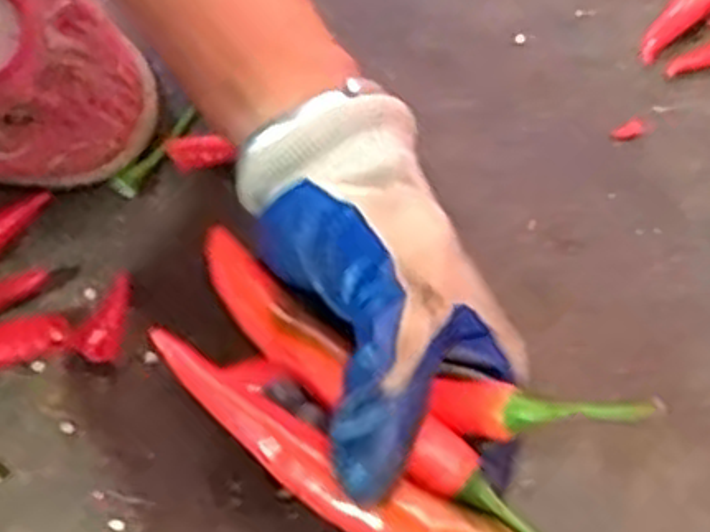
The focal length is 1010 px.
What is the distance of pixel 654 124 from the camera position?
430 millimetres

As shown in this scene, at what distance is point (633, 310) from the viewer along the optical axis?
40.3 cm

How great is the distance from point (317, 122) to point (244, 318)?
70mm

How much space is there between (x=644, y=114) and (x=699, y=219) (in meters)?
0.06

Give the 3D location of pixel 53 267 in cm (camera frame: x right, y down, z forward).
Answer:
(-12.5, 0.0, 45.7)

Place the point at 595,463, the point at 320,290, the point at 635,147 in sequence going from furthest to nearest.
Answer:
the point at 635,147, the point at 595,463, the point at 320,290

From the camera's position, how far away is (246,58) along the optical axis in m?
0.35

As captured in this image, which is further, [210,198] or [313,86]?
[210,198]

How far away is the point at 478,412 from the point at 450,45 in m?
0.21

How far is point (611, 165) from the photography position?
42.7 cm

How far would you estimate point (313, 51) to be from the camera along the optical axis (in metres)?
0.35

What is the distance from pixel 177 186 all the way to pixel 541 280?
0.535ft

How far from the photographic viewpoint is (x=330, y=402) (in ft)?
1.04

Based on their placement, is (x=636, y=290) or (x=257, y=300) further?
(x=636, y=290)

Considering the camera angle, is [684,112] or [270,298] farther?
[684,112]

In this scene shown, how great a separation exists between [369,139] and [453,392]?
0.09 m

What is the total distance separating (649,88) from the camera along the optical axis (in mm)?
438

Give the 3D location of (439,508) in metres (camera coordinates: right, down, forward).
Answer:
(0.025, 0.070, 0.295)

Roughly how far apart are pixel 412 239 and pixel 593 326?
0.401 feet

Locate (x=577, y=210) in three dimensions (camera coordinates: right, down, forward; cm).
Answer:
(9.4, -2.4, 42.2)

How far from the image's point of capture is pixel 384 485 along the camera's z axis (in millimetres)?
292

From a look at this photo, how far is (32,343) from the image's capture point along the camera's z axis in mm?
439

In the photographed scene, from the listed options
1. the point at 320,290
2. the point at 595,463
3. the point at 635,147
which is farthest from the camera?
the point at 635,147
